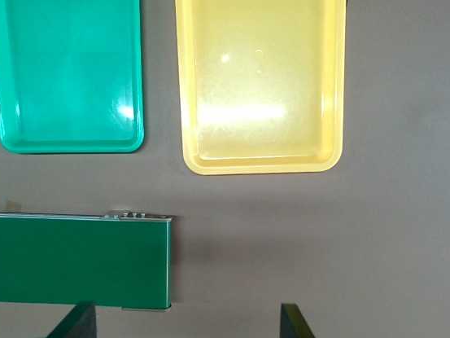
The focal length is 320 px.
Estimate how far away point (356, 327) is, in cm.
59.3
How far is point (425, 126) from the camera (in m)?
0.533
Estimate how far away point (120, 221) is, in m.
0.507
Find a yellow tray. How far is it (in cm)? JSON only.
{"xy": [261, 61], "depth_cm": 52.6}
